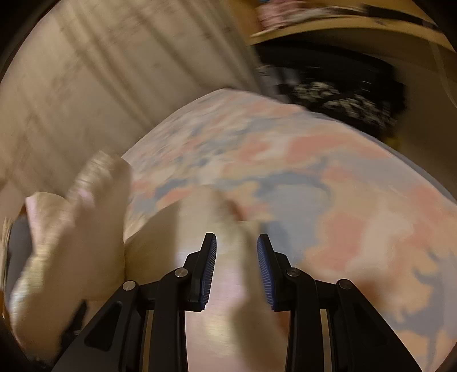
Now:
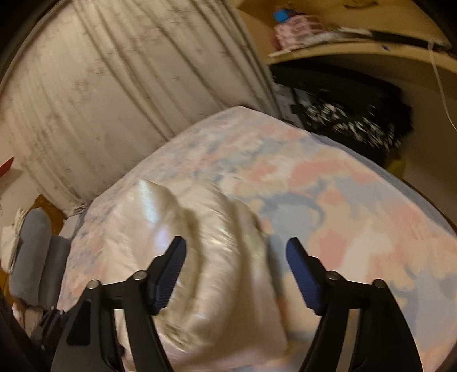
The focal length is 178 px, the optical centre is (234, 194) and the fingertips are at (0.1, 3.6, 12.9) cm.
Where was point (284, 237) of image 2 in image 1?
[284, 223]
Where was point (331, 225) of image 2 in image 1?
[340, 205]
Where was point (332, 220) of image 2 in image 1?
[341, 200]
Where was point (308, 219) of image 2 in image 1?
[313, 200]
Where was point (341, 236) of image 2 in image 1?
[354, 216]
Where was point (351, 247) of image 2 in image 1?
[366, 229]
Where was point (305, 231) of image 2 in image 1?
[310, 213]
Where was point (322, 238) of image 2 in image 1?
[331, 220]
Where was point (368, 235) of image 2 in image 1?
[384, 214]
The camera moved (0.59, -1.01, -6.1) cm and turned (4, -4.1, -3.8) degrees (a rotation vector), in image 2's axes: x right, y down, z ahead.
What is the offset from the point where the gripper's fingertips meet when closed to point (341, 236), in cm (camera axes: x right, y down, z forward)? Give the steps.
In image 1: (354, 216)
Lens distortion: too large to triangulate
Depth ≈ 26.7 cm
Right of the camera ≈ 19.1 cm
Down from the camera ≈ 7.3 cm
From the fingertips = (right, down, depth) - fingertips = (19.1, 7.3, 26.7) - (0.1, 3.6, 12.9) = (19.0, 3.7, 13.8) cm
Between the fingers? no
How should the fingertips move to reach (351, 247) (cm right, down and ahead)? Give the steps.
In image 1: (366, 229)
Lens distortion: too large to triangulate
Depth ≈ 24.1 cm
Right of the camera ≈ 19.6 cm
Down from the camera ≈ 8.9 cm
From the fingertips = (right, down, depth) - fingertips = (19.6, 8.9, 24.1) - (0.1, 3.6, 12.9) = (19.5, 5.3, 11.2) cm
Between the fingers? no
